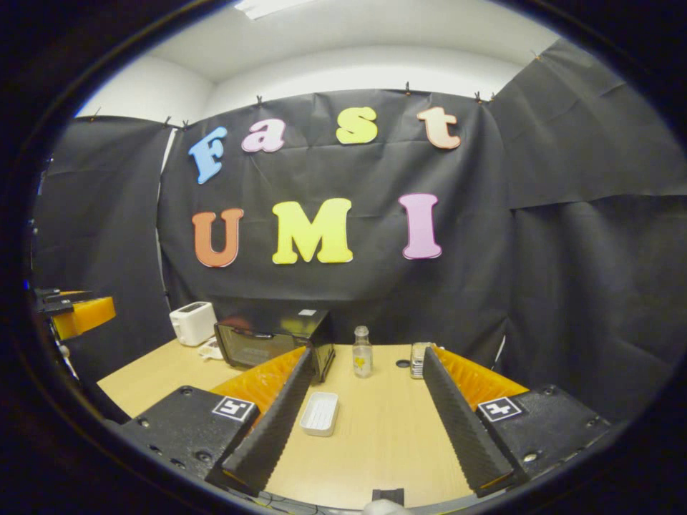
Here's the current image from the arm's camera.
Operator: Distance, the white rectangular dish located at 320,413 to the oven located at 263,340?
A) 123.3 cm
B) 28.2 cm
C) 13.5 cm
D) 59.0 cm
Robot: B)
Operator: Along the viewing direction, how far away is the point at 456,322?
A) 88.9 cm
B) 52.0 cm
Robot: A)
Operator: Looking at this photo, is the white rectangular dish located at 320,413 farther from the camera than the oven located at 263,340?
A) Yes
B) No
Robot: B)
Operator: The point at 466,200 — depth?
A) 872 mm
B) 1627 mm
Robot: A)
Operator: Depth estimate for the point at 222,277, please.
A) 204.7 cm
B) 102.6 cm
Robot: B)
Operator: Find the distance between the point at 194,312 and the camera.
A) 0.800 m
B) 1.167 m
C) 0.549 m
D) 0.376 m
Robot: A)
